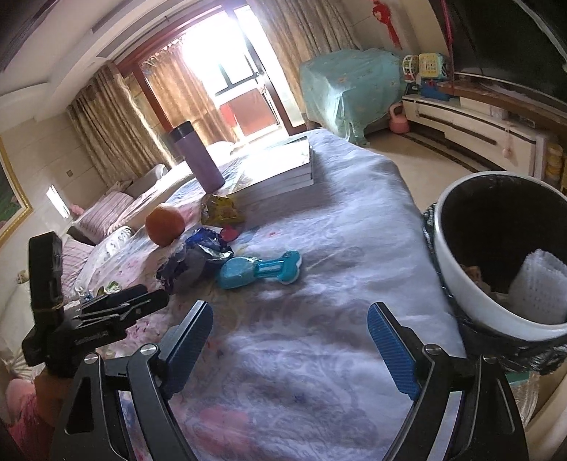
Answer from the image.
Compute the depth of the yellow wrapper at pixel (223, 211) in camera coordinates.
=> It's about 0.36 metres away.
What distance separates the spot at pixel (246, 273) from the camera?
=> It's roughly 0.23 metres from the lens.
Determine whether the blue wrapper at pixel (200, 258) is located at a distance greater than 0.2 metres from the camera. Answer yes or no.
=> Yes.
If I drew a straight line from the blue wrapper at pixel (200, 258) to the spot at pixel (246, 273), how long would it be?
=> Around 0.06 metres, point to point.
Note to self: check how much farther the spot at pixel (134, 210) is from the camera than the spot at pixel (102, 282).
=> Close to 1.33 metres.
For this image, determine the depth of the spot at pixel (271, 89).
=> Depth: 2.33 metres.
